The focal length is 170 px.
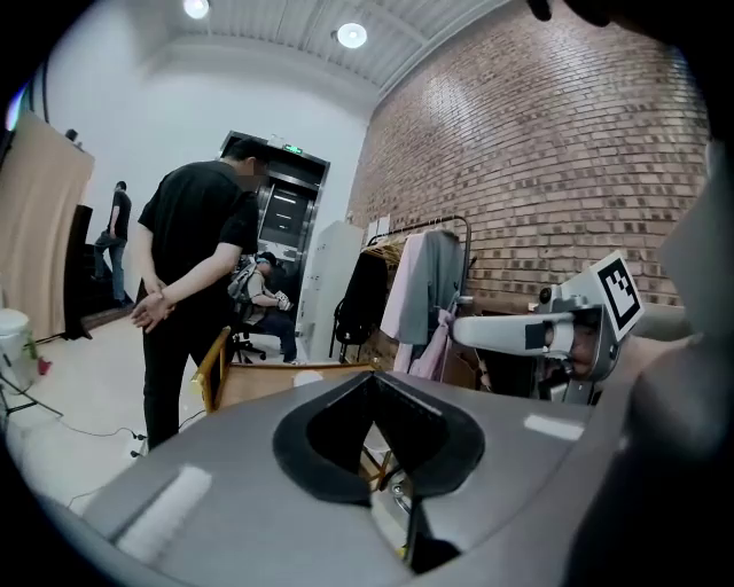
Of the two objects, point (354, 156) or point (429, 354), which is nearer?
point (429, 354)

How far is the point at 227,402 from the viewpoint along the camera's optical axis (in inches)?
13.74

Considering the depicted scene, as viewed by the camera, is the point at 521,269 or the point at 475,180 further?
the point at 475,180

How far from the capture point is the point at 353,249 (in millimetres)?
2225

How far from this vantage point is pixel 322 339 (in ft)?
6.932

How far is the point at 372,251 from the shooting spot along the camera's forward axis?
4.319 ft

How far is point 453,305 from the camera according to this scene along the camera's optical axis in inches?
30.85

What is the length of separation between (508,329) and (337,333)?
59.67 inches

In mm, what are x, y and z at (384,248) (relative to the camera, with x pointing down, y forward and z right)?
(-316, 1261, 124)

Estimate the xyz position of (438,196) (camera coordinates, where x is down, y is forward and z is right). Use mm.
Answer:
(-773, 1265, 579)

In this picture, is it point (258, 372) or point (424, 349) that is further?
point (424, 349)

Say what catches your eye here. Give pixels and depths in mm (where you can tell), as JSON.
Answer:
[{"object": "white ceiling", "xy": [271, 23]}, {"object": "dark doorway", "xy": [286, 218], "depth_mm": 2738}, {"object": "tall brick wall", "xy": [551, 150]}]

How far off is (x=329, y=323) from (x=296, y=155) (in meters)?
2.914

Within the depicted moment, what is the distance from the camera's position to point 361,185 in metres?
2.693

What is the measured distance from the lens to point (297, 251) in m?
2.896

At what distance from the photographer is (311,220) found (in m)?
2.824

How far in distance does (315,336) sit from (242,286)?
103.0 centimetres

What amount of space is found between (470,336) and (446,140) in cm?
189.8
